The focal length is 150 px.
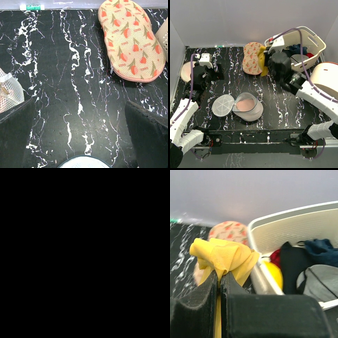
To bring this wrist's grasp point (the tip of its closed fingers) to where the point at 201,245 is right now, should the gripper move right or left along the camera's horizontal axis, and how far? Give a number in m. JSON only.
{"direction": "left", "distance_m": 0.018}

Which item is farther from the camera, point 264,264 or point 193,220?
point 193,220

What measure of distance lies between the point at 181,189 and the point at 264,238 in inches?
14.89

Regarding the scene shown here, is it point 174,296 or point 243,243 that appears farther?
point 243,243

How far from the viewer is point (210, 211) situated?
63.6cm

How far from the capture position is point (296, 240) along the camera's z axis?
59.5cm

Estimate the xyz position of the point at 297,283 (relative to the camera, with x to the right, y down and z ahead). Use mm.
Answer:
(125, 88, 475)

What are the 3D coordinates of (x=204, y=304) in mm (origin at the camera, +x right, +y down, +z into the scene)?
(-21, 21, 62)

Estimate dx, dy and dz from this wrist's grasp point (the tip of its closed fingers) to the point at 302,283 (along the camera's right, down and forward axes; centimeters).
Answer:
(17.3, 6.7, 32.7)

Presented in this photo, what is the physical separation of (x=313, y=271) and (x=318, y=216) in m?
0.185

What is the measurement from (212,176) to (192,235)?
248mm

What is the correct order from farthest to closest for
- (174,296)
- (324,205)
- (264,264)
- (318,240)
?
(318,240) > (324,205) > (174,296) > (264,264)

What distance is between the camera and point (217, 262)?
5.07 inches

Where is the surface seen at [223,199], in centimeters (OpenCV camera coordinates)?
(-11.9, -21.4, 58.3)

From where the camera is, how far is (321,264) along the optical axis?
0.503 metres

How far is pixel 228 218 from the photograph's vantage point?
2.161 ft

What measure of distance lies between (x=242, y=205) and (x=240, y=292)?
55.8 cm

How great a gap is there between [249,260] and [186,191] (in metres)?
0.545

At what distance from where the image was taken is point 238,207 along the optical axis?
1.995 ft

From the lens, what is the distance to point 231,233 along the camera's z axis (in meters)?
0.576

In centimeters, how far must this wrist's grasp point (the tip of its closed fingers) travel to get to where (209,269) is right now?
1.2

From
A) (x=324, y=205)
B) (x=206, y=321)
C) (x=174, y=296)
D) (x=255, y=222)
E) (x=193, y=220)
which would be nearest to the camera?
(x=206, y=321)

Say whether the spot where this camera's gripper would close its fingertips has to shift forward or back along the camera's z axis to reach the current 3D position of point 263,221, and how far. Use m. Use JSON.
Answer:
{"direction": "forward", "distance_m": 0.299}

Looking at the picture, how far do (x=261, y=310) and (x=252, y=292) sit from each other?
0.495 metres

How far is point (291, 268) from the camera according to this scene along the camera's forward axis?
0.511 metres

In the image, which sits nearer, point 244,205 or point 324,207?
point 324,207

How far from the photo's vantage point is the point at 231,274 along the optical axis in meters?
0.124
